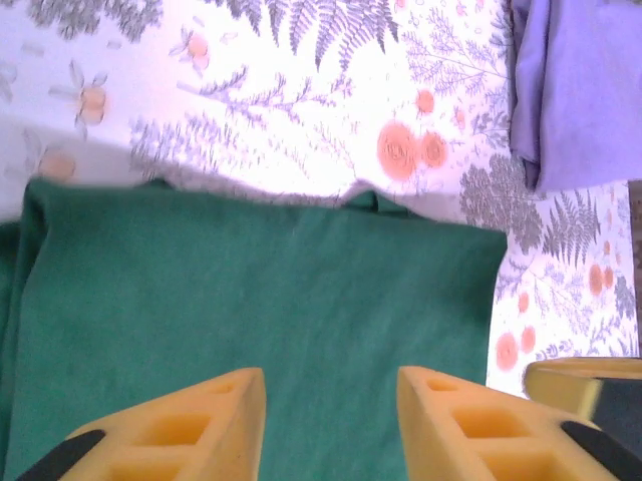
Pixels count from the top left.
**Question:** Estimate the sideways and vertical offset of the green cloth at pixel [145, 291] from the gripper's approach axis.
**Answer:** 8.0 cm to the left, then 2.2 cm down

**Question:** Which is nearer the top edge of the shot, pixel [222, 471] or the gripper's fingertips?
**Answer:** the gripper's fingertips

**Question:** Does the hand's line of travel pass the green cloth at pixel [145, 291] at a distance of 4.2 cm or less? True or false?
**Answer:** false

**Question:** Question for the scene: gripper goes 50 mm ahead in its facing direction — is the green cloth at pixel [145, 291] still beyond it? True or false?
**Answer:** true

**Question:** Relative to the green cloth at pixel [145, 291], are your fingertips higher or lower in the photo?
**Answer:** lower

